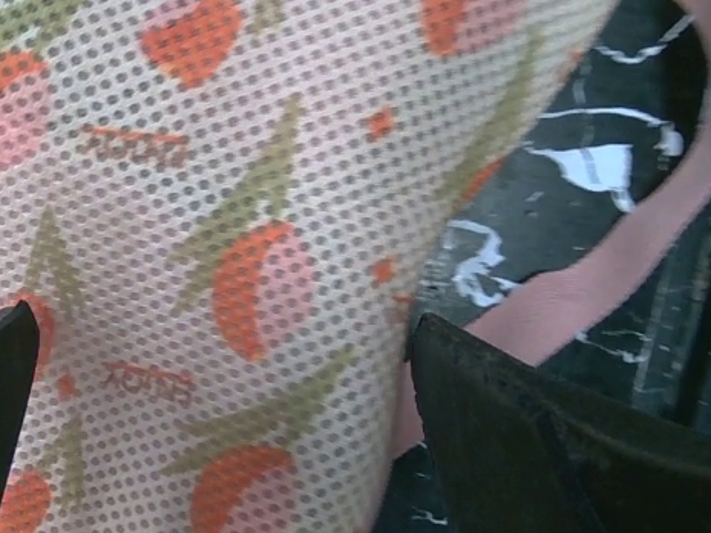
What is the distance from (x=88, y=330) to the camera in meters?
0.142

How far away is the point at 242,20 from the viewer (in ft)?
0.430

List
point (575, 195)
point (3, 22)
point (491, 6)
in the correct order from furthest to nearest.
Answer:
point (575, 195) > point (491, 6) > point (3, 22)

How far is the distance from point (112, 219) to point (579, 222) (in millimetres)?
127

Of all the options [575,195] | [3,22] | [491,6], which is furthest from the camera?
[575,195]

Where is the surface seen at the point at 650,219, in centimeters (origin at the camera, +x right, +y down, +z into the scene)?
(7.7, -1.3, 19.3)

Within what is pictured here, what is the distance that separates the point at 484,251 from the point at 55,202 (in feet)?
0.380

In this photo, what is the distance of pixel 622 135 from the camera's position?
194 millimetres

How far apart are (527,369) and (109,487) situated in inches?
3.86

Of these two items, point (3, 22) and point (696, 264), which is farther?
point (696, 264)

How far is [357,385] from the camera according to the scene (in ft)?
0.466

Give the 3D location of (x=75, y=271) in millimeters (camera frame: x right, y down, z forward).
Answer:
(-62, 1, 138)

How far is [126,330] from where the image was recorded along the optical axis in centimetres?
14.2

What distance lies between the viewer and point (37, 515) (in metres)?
0.150

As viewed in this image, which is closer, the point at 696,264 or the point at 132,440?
the point at 132,440

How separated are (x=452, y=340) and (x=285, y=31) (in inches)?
2.72

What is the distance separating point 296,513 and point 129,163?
0.083 metres

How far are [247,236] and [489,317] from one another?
0.084 m

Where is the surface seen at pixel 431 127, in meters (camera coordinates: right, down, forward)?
(0.015, -0.029, 0.141)

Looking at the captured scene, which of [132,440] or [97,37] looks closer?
[97,37]

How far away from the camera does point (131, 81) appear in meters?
0.128

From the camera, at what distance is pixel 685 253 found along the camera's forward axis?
20.0 centimetres

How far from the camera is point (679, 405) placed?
8.08 inches
